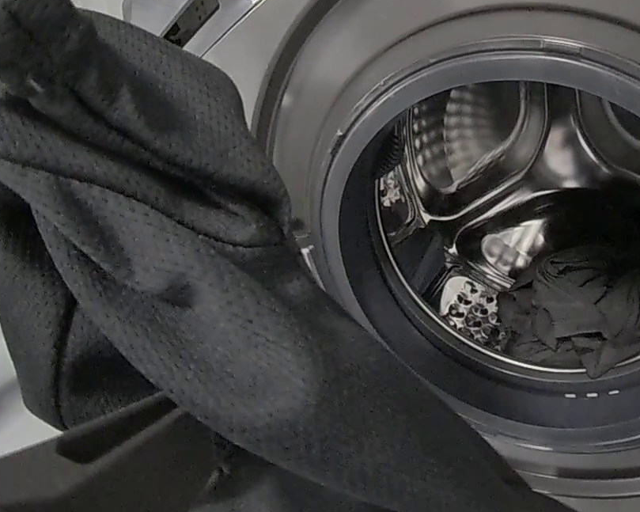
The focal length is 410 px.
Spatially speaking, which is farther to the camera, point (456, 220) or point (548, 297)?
point (456, 220)

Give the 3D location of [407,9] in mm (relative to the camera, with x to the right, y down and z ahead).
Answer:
(46, -143, 207)

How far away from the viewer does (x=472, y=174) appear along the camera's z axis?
55.2 cm

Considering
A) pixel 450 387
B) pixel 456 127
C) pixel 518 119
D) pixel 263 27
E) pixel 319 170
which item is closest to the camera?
pixel 263 27

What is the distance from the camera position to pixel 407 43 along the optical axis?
221mm

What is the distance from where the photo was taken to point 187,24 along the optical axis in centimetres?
32.2

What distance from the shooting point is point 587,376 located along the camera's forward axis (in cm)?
33.1

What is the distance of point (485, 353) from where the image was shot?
15.89 inches

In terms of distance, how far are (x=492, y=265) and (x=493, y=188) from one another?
137 millimetres

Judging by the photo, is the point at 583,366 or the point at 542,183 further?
the point at 542,183

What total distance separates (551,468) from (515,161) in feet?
1.229

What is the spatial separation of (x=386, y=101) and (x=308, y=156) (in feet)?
0.309

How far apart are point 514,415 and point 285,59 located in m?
0.355

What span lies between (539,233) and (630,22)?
0.432 meters

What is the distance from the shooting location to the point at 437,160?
58.1 cm

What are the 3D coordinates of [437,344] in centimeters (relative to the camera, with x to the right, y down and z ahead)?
(11.5, 9.3, 40.8)

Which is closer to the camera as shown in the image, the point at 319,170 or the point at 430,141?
the point at 319,170

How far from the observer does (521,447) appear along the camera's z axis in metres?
0.338

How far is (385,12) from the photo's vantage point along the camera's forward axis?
216 mm

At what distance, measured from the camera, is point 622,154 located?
15.29 inches

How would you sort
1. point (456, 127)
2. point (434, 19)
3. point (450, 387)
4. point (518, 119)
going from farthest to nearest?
point (456, 127)
point (518, 119)
point (450, 387)
point (434, 19)

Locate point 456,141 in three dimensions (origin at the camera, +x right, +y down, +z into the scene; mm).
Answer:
(192, -162, 545)

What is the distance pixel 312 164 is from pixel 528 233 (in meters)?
0.382
